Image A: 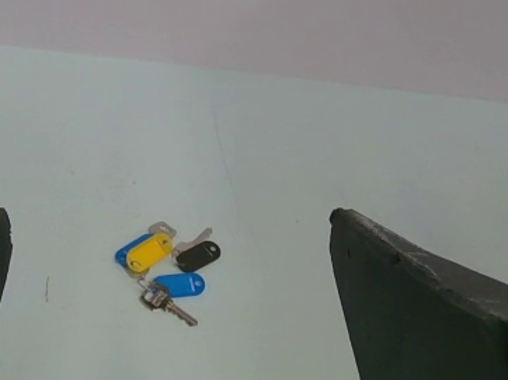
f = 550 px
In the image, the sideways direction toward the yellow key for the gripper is left.
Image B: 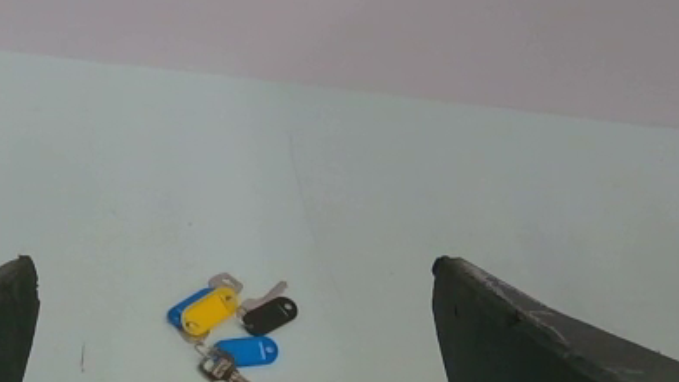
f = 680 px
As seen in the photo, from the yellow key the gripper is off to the right.
